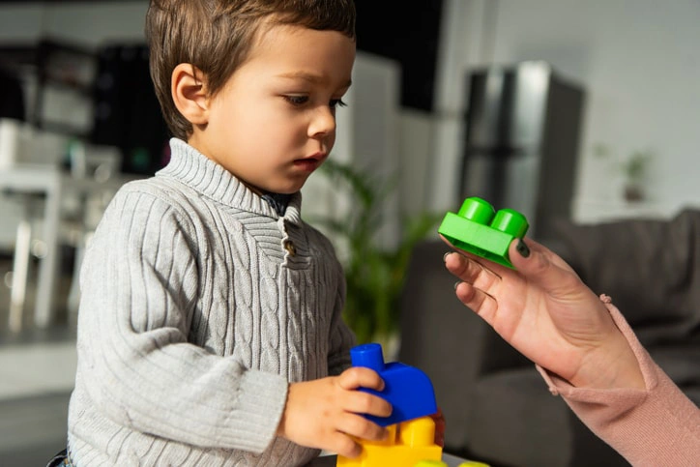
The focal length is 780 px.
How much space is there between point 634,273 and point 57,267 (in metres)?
3.19

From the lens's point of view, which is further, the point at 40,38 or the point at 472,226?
the point at 40,38

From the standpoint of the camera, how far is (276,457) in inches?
32.1

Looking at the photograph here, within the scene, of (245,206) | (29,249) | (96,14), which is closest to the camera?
(245,206)

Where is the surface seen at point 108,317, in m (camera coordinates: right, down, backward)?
(-0.22, 0.08, -0.71)

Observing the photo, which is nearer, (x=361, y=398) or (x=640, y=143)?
(x=361, y=398)

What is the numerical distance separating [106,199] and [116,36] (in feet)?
13.0

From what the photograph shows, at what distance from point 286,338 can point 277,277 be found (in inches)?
2.6

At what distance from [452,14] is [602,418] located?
597 centimetres

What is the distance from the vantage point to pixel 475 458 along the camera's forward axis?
216 centimetres

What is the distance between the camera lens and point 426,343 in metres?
2.24

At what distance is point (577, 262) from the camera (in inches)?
87.4

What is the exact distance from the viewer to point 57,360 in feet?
11.0

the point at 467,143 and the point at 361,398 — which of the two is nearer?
the point at 361,398

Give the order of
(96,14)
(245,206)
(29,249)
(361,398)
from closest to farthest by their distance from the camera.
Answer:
(361,398)
(245,206)
(29,249)
(96,14)

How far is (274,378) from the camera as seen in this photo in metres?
0.70

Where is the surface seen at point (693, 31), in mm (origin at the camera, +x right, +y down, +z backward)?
(2354, -1384, -5320)

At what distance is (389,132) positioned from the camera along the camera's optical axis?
17.9ft

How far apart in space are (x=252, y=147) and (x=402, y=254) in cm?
284

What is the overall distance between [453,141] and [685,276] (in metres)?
4.32

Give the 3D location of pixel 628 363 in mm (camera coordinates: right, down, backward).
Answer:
(319, 148, -887)

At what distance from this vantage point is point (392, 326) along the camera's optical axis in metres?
3.56

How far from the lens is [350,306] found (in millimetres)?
3471
